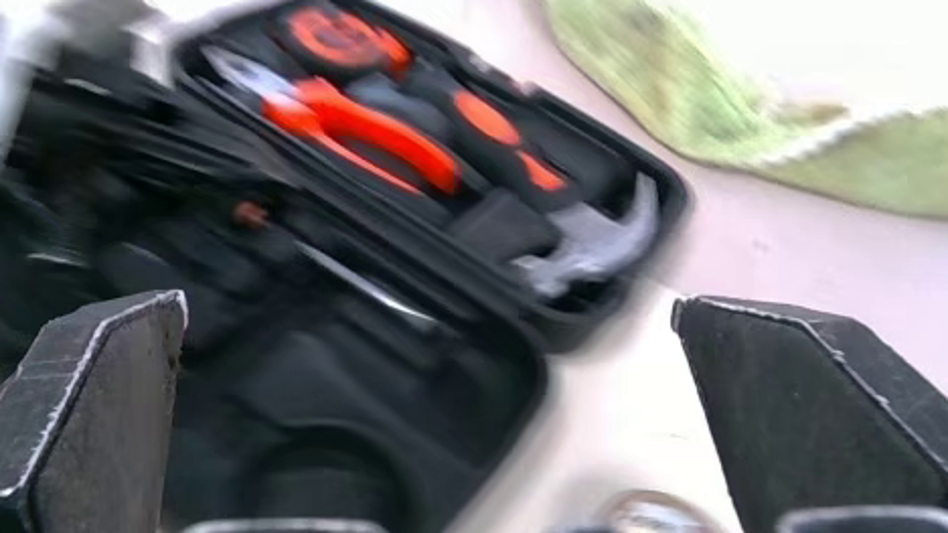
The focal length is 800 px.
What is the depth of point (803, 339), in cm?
7.5
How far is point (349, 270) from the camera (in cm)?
27.9
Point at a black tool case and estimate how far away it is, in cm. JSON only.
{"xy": [329, 404], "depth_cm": 24.0}
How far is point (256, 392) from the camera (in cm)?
24.1
